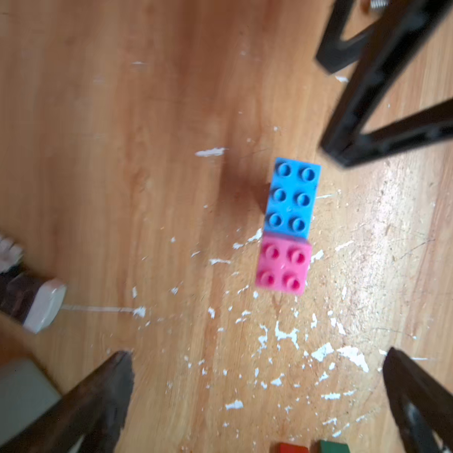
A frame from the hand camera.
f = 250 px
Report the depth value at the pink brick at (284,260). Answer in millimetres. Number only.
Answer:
158
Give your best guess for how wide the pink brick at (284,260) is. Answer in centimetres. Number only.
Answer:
3.2
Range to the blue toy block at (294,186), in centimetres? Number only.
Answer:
16.8
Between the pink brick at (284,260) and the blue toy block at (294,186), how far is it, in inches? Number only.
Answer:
1.8
